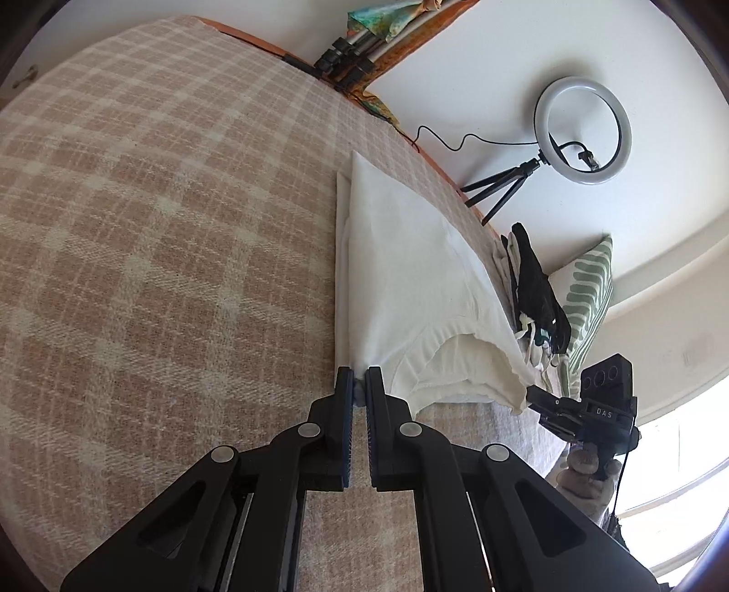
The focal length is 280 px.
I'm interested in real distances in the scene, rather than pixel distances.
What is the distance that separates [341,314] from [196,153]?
0.13m

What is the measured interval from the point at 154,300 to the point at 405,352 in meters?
0.14

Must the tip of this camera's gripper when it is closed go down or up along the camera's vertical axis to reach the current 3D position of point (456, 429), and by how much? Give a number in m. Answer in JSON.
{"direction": "down", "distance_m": 0.066}

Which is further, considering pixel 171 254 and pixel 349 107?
pixel 349 107

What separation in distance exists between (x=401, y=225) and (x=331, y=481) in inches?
8.02

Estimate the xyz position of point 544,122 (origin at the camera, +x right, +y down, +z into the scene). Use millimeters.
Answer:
(365, -352, 375)

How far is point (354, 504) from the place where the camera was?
113mm

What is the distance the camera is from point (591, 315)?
806 millimetres

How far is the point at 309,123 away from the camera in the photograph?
0.762ft

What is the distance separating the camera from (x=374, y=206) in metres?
0.21

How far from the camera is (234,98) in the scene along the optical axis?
17.3 cm

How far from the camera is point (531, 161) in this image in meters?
0.46

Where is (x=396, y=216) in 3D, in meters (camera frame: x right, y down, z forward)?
(0.032, -0.072, 0.229)

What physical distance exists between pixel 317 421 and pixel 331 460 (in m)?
0.02

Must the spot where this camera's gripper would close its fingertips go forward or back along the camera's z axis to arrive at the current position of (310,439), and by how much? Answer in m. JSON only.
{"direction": "back", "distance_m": 0.058}

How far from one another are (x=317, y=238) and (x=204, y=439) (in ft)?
0.43

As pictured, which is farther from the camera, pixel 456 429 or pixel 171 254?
pixel 456 429

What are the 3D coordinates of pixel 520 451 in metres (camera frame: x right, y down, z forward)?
(0.205, 0.191, 0.276)

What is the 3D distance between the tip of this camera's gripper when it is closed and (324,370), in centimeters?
1.9

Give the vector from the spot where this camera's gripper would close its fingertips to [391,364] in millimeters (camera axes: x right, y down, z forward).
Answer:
(18, 1, 23)

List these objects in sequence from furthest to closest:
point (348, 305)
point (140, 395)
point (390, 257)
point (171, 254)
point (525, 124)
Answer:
point (525, 124), point (390, 257), point (348, 305), point (171, 254), point (140, 395)

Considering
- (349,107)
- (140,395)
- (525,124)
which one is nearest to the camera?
(140,395)

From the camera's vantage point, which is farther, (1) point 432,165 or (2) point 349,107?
(1) point 432,165

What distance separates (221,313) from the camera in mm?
113

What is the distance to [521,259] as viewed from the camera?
1.455 ft

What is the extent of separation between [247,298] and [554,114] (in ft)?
2.16

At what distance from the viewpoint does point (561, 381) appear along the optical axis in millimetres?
715
